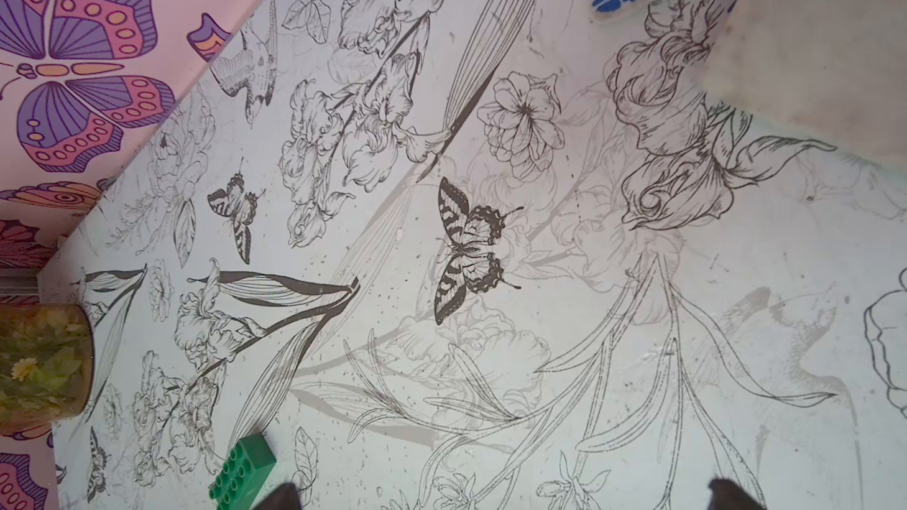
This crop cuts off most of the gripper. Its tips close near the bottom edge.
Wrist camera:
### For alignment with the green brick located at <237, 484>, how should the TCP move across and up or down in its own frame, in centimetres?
Left 22.3 cm, then down 21.8 cm.

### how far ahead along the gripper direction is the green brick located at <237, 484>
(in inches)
6.8 in.

